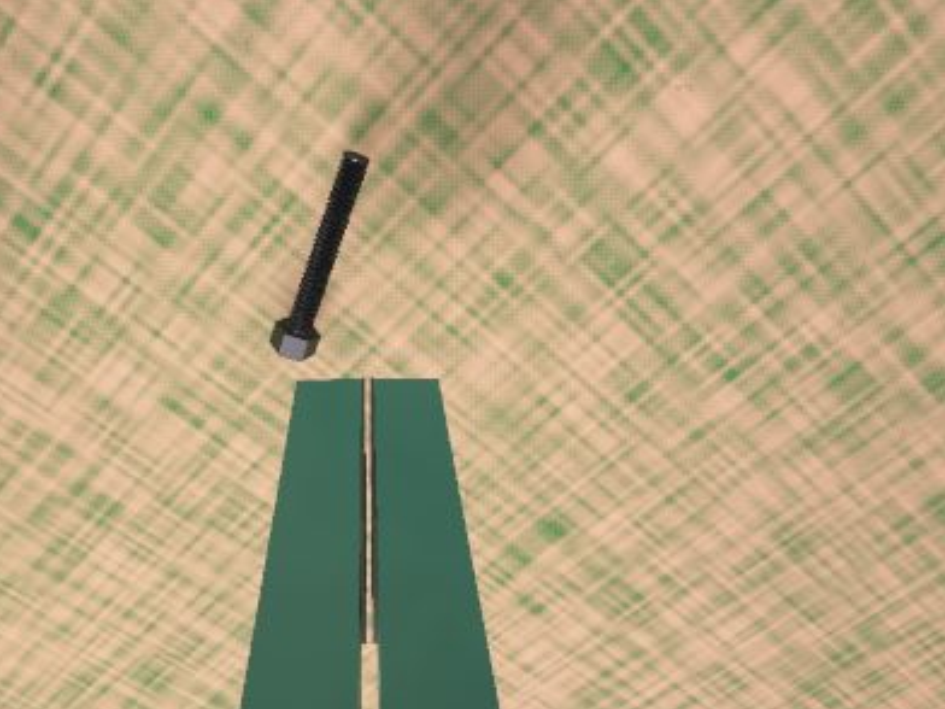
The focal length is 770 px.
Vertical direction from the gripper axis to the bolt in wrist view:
Up
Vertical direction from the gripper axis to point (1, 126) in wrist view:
Up
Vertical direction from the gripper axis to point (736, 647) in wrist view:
Down
